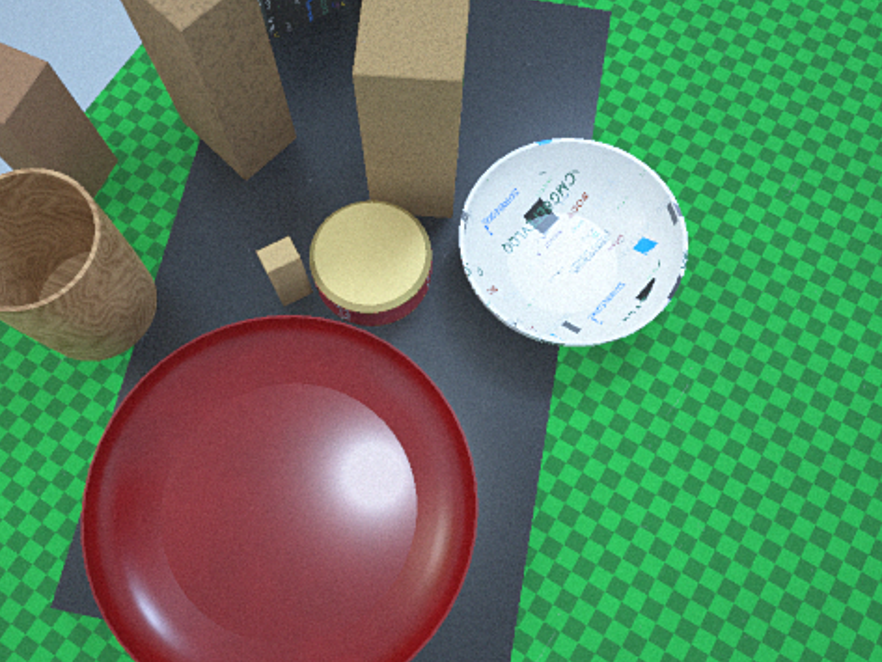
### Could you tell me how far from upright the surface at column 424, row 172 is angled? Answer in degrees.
0 degrees

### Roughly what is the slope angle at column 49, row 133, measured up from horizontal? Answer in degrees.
90 degrees

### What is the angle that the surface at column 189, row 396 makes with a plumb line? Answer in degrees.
64 degrees

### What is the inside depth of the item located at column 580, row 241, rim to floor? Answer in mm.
39 millimeters

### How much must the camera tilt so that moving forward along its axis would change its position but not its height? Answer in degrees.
70 degrees

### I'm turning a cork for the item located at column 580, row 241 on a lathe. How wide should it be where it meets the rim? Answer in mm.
148 millimeters

